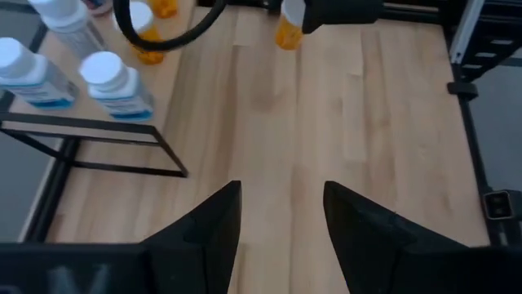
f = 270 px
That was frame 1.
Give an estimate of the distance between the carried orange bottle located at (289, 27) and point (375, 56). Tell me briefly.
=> Just about 32.9 cm.
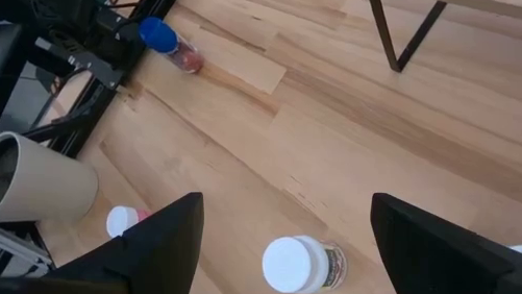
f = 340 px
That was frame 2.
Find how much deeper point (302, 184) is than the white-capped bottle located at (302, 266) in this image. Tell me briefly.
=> 12.4 cm.
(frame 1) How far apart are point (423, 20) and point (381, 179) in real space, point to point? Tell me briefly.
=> My estimate is 41.5 cm.
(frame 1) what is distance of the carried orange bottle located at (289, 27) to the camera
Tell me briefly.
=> The camera is 32.8 cm from the carried orange bottle located at (289, 27).
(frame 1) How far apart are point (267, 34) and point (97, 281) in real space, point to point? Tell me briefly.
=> About 61.0 cm.
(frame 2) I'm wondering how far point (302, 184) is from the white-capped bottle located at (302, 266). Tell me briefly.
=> Looks like 13.5 cm.
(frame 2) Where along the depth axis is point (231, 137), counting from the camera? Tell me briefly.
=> It's about 46.1 cm away.
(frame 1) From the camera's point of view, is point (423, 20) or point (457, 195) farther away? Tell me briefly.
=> Point (423, 20) lies farther out.
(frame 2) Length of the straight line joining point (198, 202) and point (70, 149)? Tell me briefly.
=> Around 62.2 cm, point to point.
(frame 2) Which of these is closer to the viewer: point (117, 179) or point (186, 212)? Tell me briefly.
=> Point (186, 212) is in front.
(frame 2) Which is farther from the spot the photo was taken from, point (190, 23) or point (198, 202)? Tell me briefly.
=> point (190, 23)
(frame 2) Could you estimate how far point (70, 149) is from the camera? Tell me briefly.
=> Somewhere near 62.2 cm.
